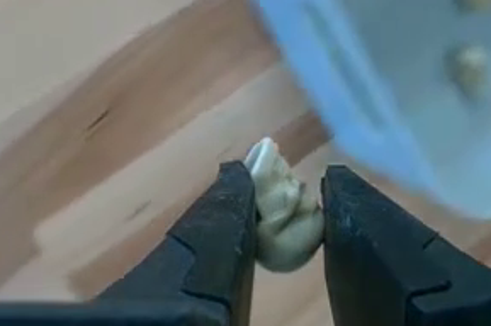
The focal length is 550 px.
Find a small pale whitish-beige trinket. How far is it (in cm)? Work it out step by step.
Position in the image: (468, 60)
Edge pixels: (468, 44), (468, 95)
Size in the image = 95 - 44 = 51 px
True size ≈ 2.6 cm
Distance = focal length * true size / size in the image = 550 * 2.6 / 51 = 28.0 cm
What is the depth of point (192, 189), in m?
0.243
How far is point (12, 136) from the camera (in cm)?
22.5
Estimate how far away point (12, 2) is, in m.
0.227
